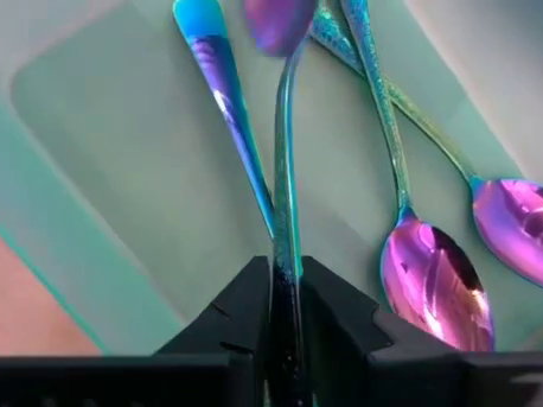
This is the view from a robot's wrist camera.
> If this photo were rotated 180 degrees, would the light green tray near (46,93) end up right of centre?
Yes
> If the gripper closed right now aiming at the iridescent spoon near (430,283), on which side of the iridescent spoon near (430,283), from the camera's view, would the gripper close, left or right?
Left
